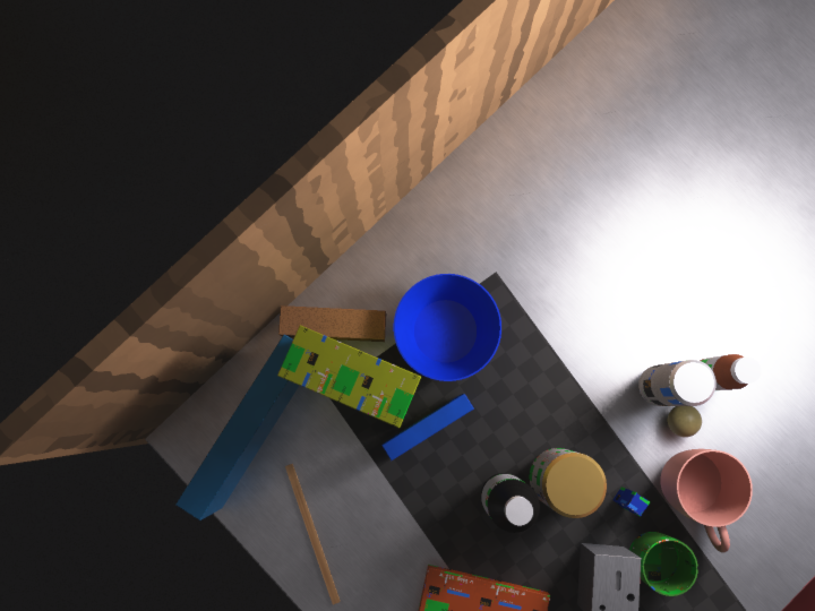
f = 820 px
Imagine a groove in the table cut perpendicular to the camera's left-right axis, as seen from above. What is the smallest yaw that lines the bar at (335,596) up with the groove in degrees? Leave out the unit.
20

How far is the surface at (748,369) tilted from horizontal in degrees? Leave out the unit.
0

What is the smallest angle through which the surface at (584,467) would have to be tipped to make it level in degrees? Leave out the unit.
0

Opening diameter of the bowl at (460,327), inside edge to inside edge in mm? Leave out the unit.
129

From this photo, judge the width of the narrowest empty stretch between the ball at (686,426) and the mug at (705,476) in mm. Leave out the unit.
16

